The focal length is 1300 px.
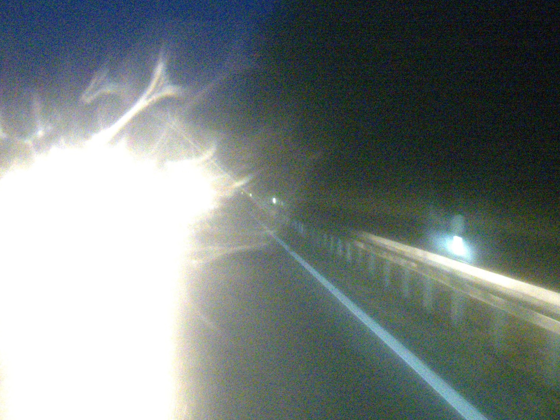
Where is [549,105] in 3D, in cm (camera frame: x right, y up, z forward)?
(580, 222, 2809)

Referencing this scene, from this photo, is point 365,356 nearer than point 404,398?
No

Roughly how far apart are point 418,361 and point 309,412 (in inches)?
108

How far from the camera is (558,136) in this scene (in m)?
27.9

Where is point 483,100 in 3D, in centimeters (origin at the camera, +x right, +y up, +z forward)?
(533, 287, 3424)

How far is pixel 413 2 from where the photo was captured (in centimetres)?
3524

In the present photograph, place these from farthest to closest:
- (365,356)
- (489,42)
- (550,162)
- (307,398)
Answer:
(489,42) → (550,162) → (365,356) → (307,398)

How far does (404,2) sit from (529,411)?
27577 millimetres

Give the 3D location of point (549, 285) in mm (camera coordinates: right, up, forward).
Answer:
(3110, -863, 15121)

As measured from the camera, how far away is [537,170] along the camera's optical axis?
2417 centimetres

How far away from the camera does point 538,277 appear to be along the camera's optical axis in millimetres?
15882

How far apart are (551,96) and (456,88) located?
30.1 feet

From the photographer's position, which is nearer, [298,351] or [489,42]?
[298,351]

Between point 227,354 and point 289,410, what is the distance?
290cm

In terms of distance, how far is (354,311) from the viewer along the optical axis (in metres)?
15.7

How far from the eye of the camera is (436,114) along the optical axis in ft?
131

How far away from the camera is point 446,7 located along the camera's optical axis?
3737cm

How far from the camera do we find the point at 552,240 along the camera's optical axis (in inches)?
677

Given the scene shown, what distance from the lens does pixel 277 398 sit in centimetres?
933

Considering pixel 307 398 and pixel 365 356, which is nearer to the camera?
pixel 307 398

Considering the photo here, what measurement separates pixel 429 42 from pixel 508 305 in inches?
1055

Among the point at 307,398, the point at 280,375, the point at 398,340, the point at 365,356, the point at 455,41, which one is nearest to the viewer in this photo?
the point at 307,398

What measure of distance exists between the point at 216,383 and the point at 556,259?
7.51m
